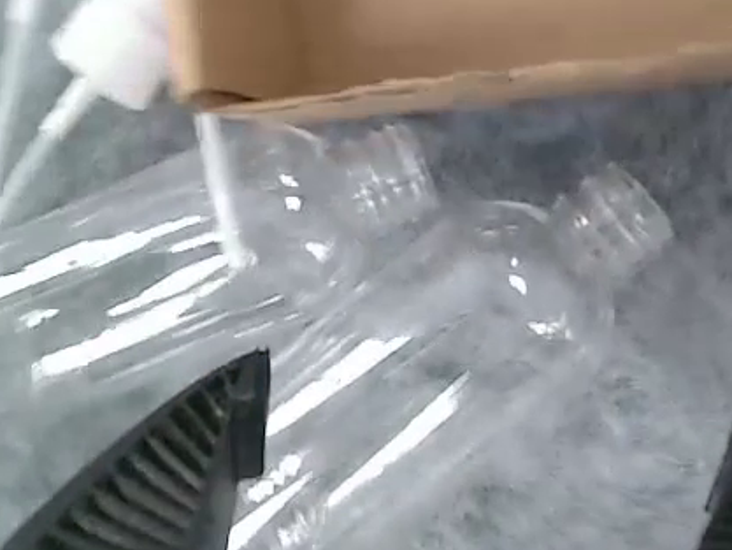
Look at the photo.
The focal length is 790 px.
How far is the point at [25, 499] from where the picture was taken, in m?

Estimated at 0.212 m.

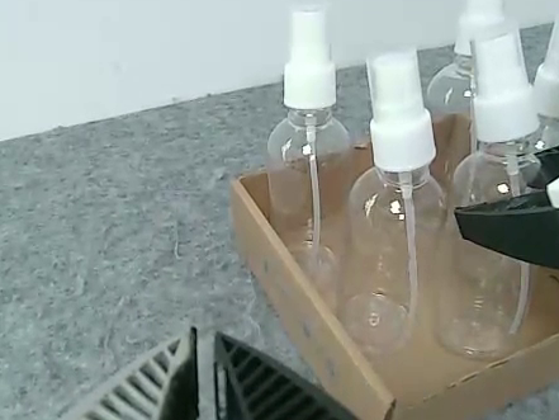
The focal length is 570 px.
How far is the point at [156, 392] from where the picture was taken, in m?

Estimated at 0.103 m.

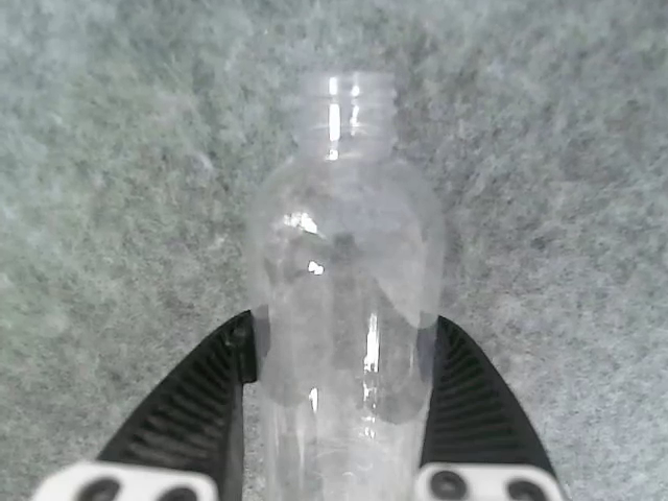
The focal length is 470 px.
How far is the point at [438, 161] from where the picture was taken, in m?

Estimated at 0.125 m.

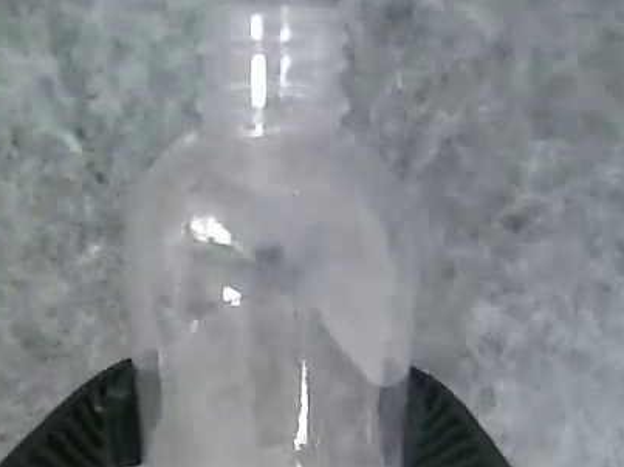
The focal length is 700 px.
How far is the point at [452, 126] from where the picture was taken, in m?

Estimated at 0.149 m.

